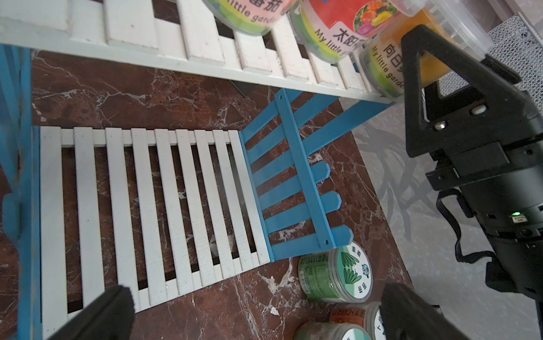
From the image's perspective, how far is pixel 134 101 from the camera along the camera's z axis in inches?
14.89

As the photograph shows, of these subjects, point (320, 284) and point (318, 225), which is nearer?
point (318, 225)

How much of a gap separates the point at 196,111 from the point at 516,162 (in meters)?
0.402

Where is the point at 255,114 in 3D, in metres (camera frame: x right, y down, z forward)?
(-0.034, -0.109, 0.528)

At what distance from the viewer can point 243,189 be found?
0.421 metres

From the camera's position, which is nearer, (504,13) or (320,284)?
(320,284)

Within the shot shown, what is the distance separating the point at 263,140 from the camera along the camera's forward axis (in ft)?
1.351

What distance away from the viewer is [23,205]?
15.9 centimetres

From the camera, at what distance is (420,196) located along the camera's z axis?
683 mm

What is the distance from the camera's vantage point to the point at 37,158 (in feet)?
0.884

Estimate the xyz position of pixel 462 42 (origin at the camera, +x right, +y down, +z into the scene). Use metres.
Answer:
(0.134, -0.085, 0.186)

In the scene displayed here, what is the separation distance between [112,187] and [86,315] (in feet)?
0.888

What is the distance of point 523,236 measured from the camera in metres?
0.195

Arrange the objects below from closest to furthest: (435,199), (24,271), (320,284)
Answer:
(24,271) < (320,284) < (435,199)

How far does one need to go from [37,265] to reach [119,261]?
0.237ft

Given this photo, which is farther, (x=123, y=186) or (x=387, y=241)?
(x=387, y=241)

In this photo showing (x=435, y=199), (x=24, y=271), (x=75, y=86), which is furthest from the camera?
(x=435, y=199)

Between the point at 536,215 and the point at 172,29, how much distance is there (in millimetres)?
250

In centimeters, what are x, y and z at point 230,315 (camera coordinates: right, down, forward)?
(-5.8, 18.3, 36.4)

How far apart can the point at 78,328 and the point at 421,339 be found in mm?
96

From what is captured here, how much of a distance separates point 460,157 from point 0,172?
0.423 m

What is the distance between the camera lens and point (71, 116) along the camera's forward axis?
0.320m

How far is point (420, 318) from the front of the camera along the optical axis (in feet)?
0.263
